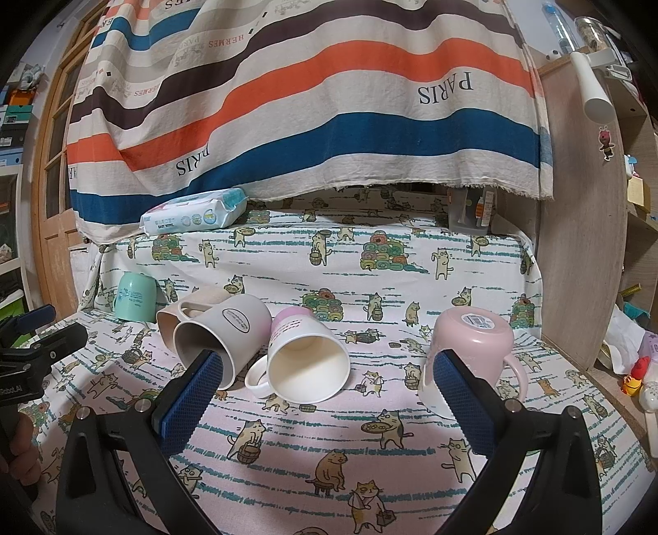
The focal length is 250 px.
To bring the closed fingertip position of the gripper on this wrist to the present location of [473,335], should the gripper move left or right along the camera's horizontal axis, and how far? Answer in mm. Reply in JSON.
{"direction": "right", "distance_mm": 121}

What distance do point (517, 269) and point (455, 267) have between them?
140mm

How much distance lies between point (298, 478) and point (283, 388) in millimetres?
99

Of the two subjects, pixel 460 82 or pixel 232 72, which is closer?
pixel 460 82

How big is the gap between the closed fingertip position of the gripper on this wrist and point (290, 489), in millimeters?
122

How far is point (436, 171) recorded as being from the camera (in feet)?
1.203

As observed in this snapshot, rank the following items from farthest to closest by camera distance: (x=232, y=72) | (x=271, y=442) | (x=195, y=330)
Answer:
1. (x=232, y=72)
2. (x=195, y=330)
3. (x=271, y=442)

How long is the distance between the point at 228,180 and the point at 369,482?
1.719 ft

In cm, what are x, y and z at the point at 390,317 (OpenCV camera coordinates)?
(10.3, 6.8, 41.6)

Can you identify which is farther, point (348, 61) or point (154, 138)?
point (154, 138)

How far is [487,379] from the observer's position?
0.181 metres

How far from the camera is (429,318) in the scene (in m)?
0.405

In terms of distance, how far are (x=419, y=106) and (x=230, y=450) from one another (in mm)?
524

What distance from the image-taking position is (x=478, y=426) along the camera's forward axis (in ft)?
0.204

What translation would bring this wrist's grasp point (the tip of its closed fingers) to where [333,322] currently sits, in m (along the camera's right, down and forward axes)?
(0.005, 0.037, 0.284)

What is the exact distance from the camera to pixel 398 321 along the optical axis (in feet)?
1.347

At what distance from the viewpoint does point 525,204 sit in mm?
368

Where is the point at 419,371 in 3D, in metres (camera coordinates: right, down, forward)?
(0.109, 0.113, 0.277)

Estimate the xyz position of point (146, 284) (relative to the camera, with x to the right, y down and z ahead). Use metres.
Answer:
(-0.347, 0.013, 0.387)

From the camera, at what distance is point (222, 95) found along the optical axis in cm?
39.1

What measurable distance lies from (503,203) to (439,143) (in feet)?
0.687

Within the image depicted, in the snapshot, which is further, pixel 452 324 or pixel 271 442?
pixel 452 324

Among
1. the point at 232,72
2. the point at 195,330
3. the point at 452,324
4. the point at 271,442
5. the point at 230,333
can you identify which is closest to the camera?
the point at 271,442

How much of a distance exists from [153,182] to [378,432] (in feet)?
2.053

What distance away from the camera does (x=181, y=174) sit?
1.518 ft

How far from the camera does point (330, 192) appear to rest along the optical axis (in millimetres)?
524

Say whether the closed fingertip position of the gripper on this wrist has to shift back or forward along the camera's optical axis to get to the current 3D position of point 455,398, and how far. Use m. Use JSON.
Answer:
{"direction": "back", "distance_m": 0.047}
